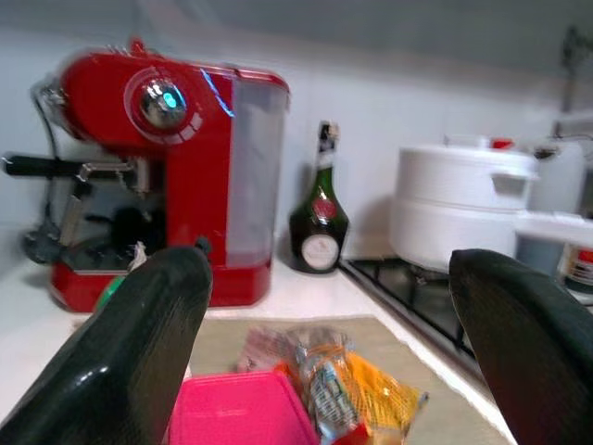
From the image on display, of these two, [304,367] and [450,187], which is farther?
[450,187]

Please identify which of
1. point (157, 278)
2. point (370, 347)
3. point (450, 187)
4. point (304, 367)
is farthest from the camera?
point (450, 187)

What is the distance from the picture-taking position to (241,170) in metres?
0.427

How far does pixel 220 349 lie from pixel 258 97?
0.268m

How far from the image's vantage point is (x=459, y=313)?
97 mm

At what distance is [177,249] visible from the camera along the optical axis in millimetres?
87

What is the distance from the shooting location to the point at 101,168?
41.6cm

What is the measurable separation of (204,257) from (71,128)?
0.381m

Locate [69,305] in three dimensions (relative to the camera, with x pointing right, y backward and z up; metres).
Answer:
(-0.246, -0.399, -0.089)

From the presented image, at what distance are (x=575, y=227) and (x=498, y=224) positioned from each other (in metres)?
0.089

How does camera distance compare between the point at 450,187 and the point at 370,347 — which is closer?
the point at 370,347

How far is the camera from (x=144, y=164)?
44.4 centimetres

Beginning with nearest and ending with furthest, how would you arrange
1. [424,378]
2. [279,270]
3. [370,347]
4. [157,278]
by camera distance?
[157,278] < [424,378] < [370,347] < [279,270]

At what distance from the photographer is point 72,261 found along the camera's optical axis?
0.439 m

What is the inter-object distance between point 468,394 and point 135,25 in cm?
62.7

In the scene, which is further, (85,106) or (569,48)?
(569,48)

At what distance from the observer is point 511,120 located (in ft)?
2.640

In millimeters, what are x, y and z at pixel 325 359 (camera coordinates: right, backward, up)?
(18, -259, -94)

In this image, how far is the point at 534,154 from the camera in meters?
0.673

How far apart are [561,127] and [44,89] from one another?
945 millimetres

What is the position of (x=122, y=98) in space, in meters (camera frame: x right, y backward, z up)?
(-0.176, -0.371, 0.123)

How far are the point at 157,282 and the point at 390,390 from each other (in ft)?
0.738

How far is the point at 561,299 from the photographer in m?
0.066
